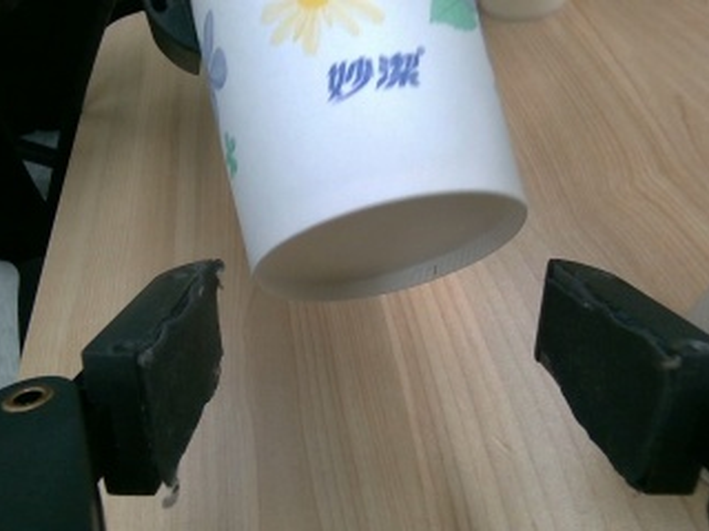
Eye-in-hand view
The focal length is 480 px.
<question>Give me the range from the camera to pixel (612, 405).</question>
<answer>0.08 m</answer>
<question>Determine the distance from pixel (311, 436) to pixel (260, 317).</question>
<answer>0.06 m</answer>
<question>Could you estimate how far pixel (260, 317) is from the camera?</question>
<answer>0.22 m</answer>
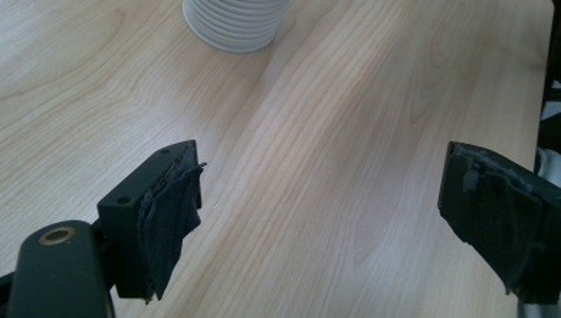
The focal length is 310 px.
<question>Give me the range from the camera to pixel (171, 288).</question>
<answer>0.16 m</answer>
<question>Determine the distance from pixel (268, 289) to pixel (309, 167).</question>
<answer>0.08 m</answer>
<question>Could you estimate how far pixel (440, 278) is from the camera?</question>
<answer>0.21 m</answer>
